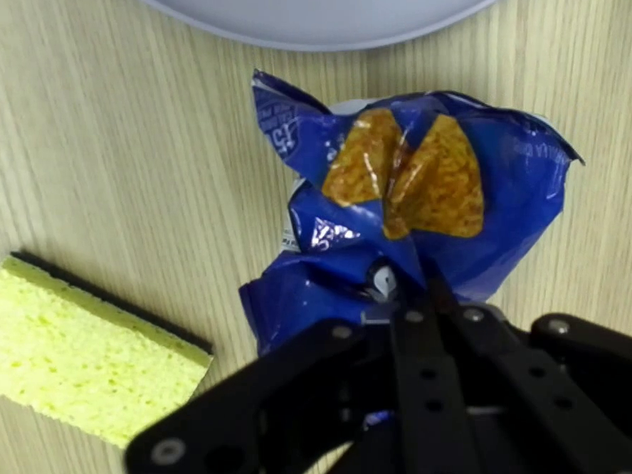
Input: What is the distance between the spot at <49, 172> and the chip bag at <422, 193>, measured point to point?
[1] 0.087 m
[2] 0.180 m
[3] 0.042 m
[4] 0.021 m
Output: 2
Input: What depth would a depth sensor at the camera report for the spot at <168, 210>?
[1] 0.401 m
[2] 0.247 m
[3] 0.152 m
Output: 2
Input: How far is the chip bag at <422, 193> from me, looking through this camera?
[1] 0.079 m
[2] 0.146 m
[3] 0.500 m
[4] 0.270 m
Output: 2
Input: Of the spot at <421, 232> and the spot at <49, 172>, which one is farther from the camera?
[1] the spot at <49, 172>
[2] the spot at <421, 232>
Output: 1
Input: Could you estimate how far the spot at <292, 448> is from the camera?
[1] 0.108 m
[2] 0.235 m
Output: 1
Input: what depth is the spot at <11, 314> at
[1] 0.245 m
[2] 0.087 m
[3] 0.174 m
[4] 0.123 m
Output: 1
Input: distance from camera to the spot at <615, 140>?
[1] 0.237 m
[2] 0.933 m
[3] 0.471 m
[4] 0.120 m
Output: 1
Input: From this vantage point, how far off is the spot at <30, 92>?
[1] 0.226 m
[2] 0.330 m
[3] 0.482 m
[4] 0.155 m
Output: 1
